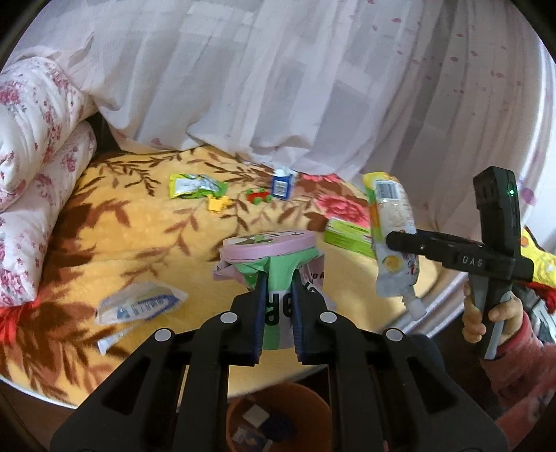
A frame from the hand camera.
how far between pixel 154,310 and pixel 292,408
I need it in meters.
=> 0.465 m
Point to a green wrapper, then give the depth in meters.
=> 195,186, 0.419 m
Based on this photo, what's the distance between pixel 414,151 and pixel 234,58 in meters?
=> 0.826 m
is the yellow floral blanket at pixel 156,243 behind pixel 272,277 depth-wise
Answer yes or no.
=> yes
